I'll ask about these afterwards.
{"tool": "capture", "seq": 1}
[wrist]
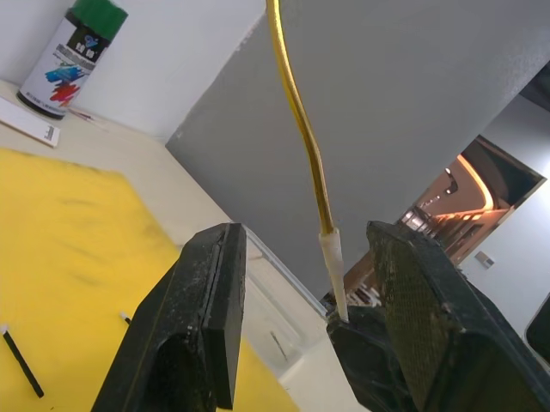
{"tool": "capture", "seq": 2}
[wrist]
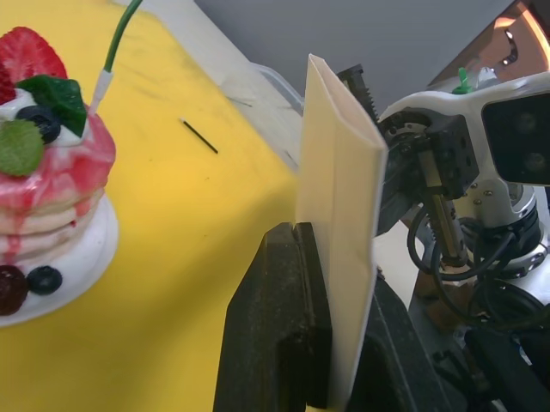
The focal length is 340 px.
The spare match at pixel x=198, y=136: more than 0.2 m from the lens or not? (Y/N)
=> Y
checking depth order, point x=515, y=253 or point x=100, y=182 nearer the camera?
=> point x=100, y=182
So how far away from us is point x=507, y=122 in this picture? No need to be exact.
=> 0.15 m
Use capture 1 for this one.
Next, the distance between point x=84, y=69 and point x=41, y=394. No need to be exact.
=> 0.45 m
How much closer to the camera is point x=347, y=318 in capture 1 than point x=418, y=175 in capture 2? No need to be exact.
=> 0.05 m
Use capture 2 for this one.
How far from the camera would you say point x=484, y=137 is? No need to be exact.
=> 0.16 m
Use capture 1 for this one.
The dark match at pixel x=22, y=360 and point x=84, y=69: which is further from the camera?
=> point x=84, y=69
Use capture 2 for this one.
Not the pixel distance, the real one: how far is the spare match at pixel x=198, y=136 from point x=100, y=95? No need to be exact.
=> 0.19 m
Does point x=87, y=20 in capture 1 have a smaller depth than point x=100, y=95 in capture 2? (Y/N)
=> N
